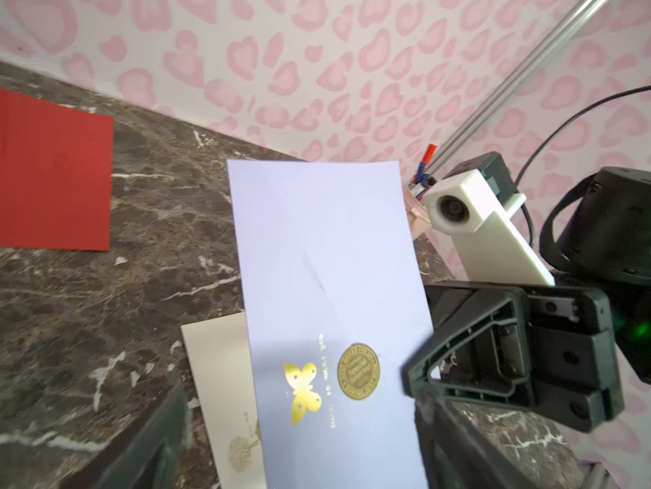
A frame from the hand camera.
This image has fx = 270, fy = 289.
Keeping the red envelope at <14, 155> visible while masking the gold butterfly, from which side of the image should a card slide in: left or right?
right
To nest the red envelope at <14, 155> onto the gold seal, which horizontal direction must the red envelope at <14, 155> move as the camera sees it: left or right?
right
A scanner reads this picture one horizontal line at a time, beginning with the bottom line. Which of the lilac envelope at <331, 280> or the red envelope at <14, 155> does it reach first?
the lilac envelope
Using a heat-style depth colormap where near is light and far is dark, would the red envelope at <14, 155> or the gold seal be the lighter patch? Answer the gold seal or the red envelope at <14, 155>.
the gold seal
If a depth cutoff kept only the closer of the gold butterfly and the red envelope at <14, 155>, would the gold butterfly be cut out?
no
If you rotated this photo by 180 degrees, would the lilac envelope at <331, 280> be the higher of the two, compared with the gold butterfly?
no
